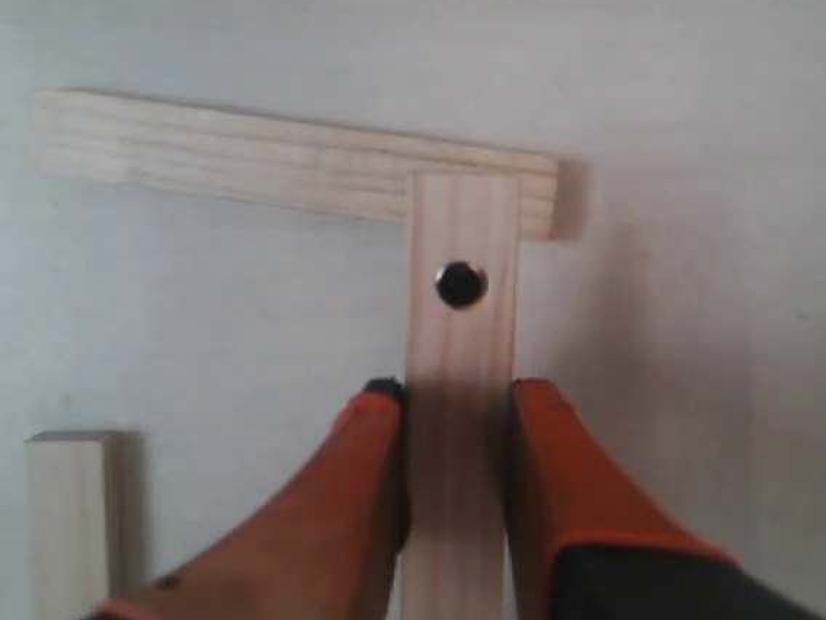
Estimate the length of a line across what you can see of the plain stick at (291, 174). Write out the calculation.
True span ≈ 1.8 cm
Edges: (287, 205), (299, 121)
Span in the image = √((299 − 287)² + (205 − 121)²) = 85 px
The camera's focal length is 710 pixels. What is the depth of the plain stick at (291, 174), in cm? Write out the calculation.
Depth = focal length × true span / span in the image = 710 × 1.8 / 85 = 15.0 cm
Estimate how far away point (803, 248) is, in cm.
15.0
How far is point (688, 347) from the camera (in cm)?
15.1
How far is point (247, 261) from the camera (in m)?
0.153
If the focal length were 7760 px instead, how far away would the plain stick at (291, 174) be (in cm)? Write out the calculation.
Depth = focal length × true span / span in the image = 7760 × 1.8 / 85 = 164.3 cm
